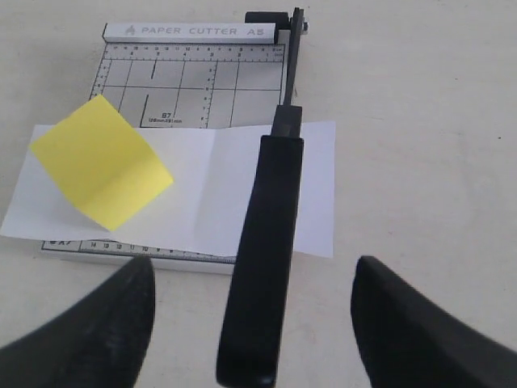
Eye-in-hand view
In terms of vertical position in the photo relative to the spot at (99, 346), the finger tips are further up.
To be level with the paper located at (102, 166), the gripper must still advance 6 in.
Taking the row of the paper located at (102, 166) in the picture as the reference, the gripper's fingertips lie below it.
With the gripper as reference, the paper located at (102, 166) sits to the left.
